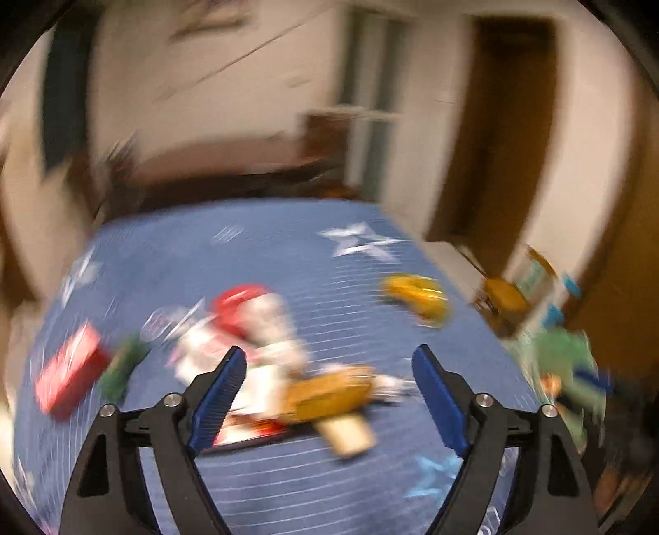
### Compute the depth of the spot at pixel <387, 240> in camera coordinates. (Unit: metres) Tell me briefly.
I'd say 0.543 m.

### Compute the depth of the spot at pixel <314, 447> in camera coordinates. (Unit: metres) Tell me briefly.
I'd say 0.213 m.

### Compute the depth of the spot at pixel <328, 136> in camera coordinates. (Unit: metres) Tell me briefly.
I'd say 1.731 m.

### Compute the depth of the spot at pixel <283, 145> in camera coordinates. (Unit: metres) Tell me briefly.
I'd say 1.335 m.

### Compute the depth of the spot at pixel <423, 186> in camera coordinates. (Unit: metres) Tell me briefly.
I'd say 2.050 m.

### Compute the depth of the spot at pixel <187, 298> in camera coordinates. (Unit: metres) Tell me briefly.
I'd say 0.347 m.

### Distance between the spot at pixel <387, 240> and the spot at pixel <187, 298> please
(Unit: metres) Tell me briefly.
Roughly 0.417 m in a straight line.

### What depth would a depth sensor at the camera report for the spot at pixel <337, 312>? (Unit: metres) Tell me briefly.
It's 0.361 m away.

